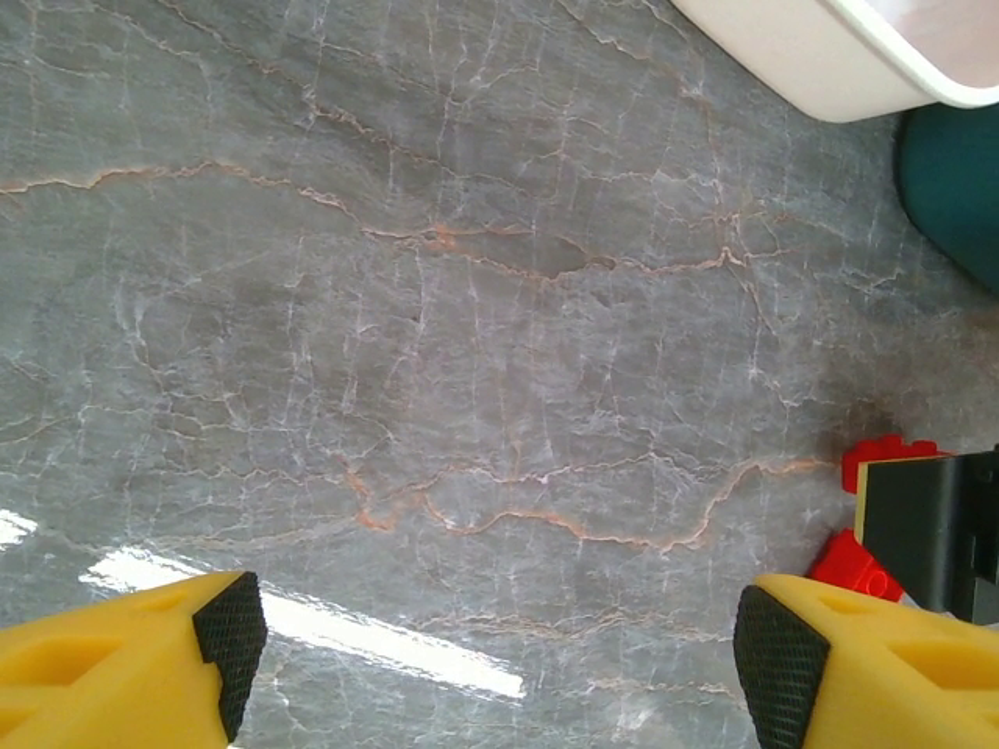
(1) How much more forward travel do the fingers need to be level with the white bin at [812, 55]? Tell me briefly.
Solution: 17.8cm forward.
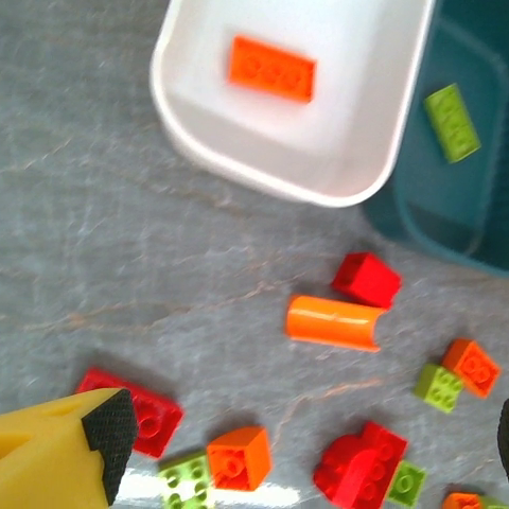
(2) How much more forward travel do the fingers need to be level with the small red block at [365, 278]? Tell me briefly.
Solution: 20.7cm forward.
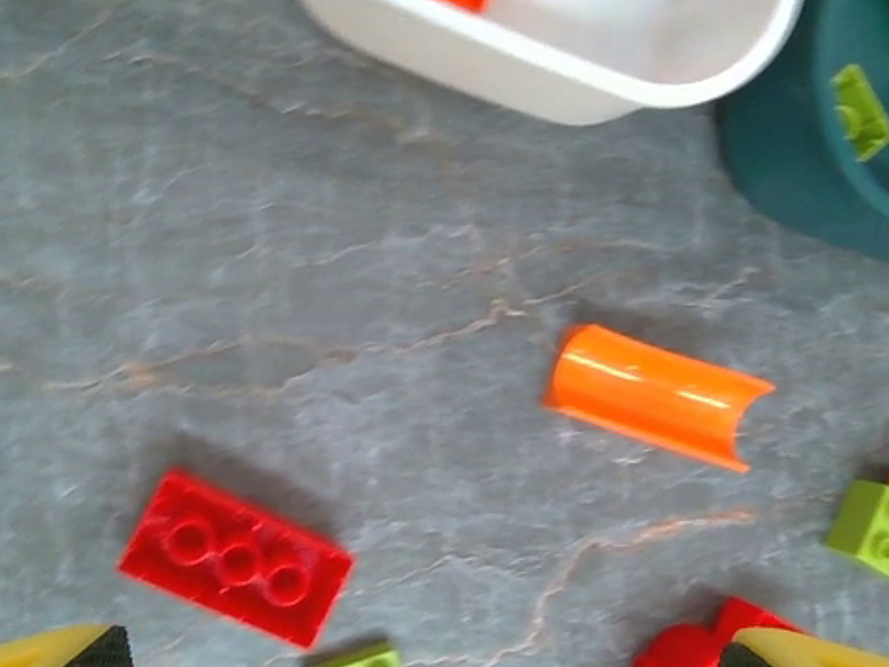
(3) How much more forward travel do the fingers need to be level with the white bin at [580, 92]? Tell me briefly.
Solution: 16.7cm forward.
